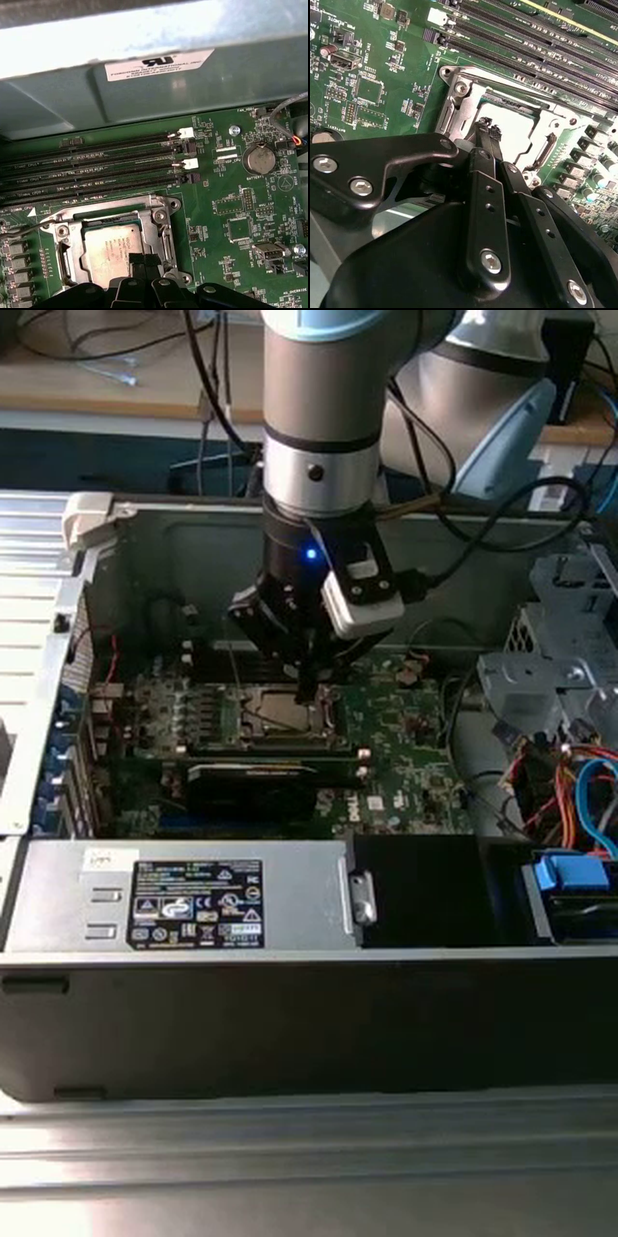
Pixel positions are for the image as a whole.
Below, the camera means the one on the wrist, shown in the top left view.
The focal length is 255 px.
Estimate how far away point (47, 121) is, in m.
0.137
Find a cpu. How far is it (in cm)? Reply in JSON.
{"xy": [111, 251], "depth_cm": 17.6}
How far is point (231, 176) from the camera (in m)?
0.185
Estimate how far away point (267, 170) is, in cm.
17.9
